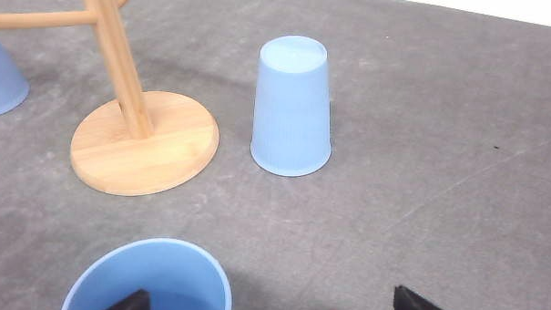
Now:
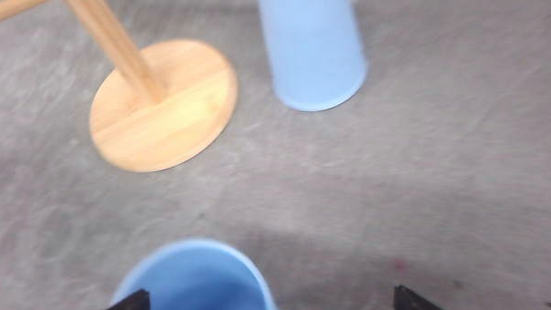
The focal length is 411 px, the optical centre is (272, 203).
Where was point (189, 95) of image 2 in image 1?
[174, 138]
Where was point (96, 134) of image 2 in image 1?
[75, 152]
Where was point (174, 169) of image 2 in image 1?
[143, 197]
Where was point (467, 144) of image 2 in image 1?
[403, 227]
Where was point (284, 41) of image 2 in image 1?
[270, 110]
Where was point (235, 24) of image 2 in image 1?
[226, 93]
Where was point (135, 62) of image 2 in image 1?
[136, 98]
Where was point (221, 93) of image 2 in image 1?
[203, 143]
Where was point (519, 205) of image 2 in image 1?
[439, 283]
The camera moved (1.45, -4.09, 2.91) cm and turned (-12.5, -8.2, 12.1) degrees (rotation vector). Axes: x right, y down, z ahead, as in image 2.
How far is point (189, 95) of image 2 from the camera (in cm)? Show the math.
Same point in image 1: (174, 138)
Lens distortion: small
Corrected for the turn = (174, 138) rotated by (12.5, 8.2, -12.1) degrees = (209, 62)
Shift in y = 62 - 95 = -33 px
Pixels from centre = 62 - 203 = -141 px
Depth = (focal length * move down - pixels from centre * move ahead) / shift = (411 * (-4.09) - (-141) * 2.91) / (-33) = (-1680.99 - (-410.31)) / (-33) = -1270.68 / (-33) = 38.5 cm
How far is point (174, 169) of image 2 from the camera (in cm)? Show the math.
Same point in image 1: (143, 197)
Lens distortion: small
Corrected for the turn = (143, 197) rotated by (12.5, 8.2, -12.1) degrees = (195, 129)
Shift in y = 129 - 169 = -40 px
Pixels from centre = 129 - 203 = -74 px
Depth = (focal length * move down - pixels from centre * move ahead) / shift = (411 * (-4.09) - (-74) * 2.91) / (-40) = (-1680.99 - (-215.34)) / (-40) = -1465.65 / (-40) = 36.6 cm
